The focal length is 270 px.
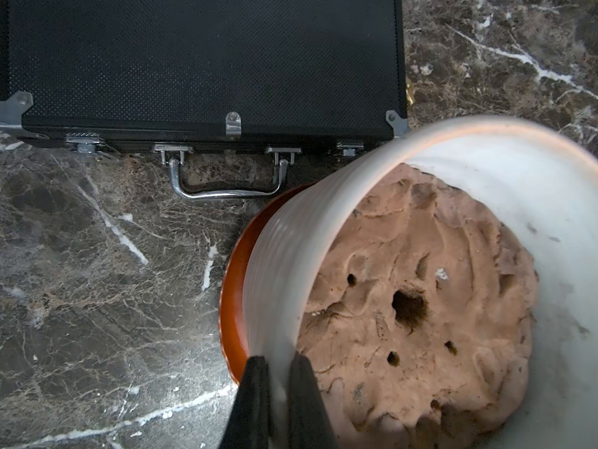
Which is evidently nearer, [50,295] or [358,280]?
[358,280]

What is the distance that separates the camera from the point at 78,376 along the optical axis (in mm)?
213

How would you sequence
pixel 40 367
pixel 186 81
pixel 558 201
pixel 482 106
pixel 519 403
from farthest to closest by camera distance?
pixel 482 106
pixel 40 367
pixel 186 81
pixel 519 403
pixel 558 201

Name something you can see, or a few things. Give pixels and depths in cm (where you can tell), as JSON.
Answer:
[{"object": "lumpy brown mass", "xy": [421, 315], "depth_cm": 14.1}, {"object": "flat black case", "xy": [192, 51], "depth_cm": 18.5}, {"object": "white ribbed ceramic pot", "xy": [287, 253]}]

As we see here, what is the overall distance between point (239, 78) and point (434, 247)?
0.548 feet

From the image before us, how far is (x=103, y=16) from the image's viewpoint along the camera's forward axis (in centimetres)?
16.8

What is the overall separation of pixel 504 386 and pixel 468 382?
2.0 centimetres

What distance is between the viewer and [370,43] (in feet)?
0.74

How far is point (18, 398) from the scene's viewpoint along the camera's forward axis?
0.20 metres

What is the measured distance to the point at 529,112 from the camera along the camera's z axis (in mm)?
358

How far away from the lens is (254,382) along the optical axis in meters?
0.08

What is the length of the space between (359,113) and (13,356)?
33.1cm

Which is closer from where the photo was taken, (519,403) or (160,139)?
(519,403)

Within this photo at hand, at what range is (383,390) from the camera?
133 mm

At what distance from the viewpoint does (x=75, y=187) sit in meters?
0.21

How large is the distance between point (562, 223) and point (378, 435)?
0.13 meters

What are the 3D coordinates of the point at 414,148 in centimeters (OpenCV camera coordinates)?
(3.7, -2.3, 9.1)

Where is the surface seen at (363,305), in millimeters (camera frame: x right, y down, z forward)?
(30, 35, 132)
